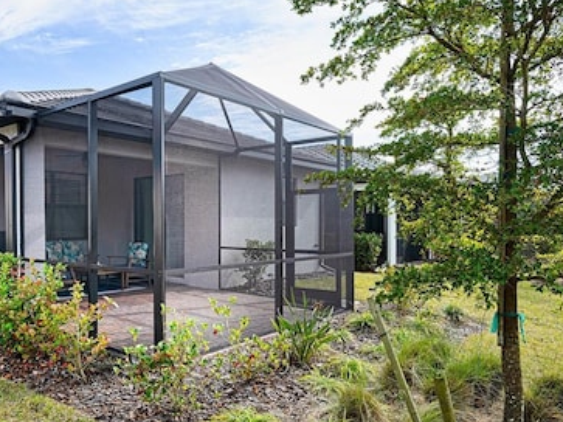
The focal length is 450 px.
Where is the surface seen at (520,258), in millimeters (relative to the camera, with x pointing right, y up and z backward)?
(1144, -224, -2438)

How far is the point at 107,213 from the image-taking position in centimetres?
821

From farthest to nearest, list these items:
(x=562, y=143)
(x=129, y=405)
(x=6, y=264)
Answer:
(x=6, y=264)
(x=129, y=405)
(x=562, y=143)

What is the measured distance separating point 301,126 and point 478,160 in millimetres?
3588

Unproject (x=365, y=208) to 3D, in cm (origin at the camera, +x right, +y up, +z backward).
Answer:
(50, 2, -295)

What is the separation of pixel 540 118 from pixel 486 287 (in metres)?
0.97

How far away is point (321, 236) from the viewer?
6.71 m

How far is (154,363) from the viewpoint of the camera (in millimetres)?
3400

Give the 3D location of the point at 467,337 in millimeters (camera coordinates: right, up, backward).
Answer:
(2218, -1535, -6035)

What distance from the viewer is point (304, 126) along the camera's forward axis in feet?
20.7

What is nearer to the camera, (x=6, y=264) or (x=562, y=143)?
(x=562, y=143)

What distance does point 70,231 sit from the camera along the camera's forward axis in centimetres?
560

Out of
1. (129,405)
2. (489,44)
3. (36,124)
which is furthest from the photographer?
(36,124)

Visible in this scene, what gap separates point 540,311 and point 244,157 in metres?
5.51

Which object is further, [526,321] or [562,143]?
[526,321]

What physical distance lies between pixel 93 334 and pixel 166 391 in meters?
1.92

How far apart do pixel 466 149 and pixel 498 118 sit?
0.25m

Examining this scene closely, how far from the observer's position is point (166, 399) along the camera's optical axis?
3.55m

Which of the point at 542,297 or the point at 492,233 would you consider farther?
the point at 542,297

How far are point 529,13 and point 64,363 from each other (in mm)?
4596

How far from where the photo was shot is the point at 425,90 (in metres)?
3.08

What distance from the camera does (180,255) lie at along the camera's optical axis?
4.89 metres

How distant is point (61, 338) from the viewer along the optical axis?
393 centimetres
